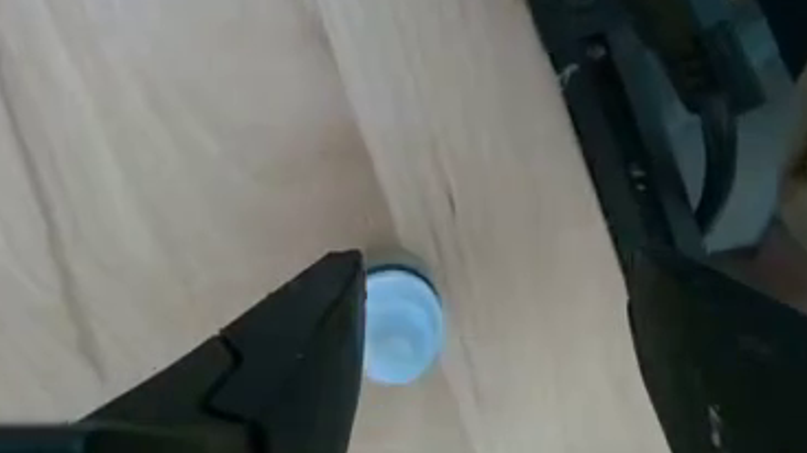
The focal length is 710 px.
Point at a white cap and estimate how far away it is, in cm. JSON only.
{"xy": [403, 300], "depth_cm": 11.7}
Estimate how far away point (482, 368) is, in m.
0.156
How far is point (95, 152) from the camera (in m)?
0.150
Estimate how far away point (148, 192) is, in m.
0.150
